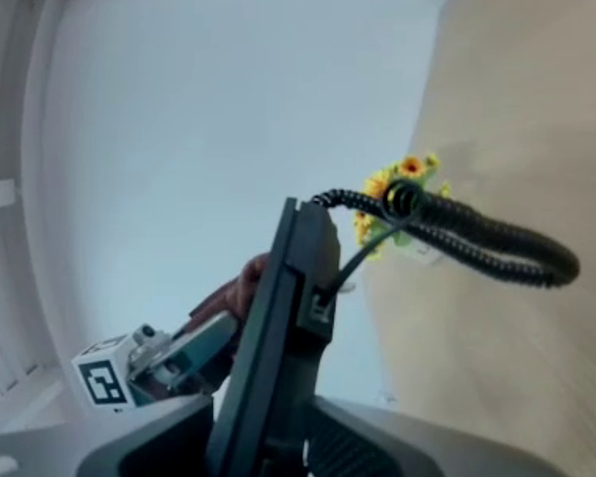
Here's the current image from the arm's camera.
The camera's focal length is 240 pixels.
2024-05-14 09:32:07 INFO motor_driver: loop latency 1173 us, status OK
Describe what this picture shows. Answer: A gripper holds a black object with a coiled black cord, with yellow flowers on a wooden surface and a pale wall behind, and another gripper with a black-and-white marker to the left.
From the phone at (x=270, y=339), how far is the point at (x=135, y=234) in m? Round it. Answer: 1.10
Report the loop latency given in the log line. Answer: 1173 us
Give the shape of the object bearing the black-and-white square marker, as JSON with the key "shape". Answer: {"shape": "cube"}
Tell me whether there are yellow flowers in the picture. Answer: Yes, there are.
